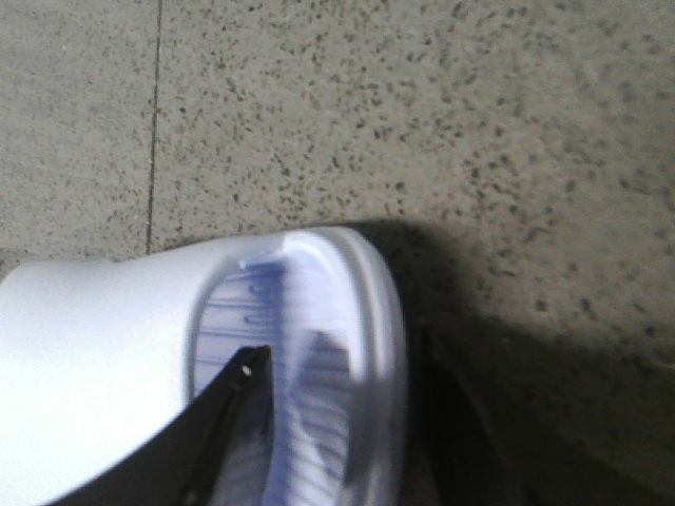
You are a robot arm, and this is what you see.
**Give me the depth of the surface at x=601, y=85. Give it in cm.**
11.6cm

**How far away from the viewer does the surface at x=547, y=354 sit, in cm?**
11.4cm

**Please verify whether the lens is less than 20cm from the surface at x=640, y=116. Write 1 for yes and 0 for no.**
1

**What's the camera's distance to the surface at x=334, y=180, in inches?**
6.3in

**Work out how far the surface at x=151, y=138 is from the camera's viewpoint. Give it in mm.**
227mm

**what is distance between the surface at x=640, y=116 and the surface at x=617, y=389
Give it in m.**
0.057m

